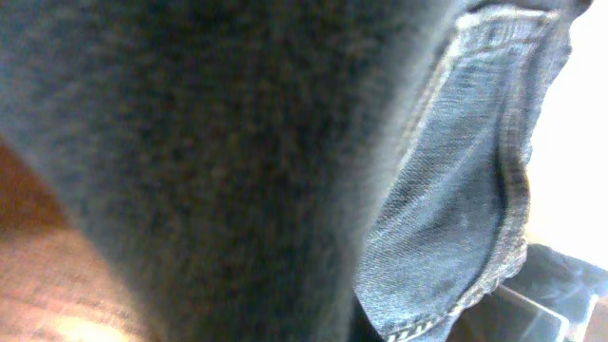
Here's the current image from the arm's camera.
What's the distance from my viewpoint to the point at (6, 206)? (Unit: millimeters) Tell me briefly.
Approximately 67 mm.

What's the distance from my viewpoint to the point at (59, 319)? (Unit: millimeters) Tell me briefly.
Roughly 77 mm from the viewpoint.

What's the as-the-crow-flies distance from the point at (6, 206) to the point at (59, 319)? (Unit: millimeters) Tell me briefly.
Roughly 31 mm in a straight line.

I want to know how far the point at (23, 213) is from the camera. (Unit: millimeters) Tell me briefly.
Roughly 69 mm from the viewpoint.

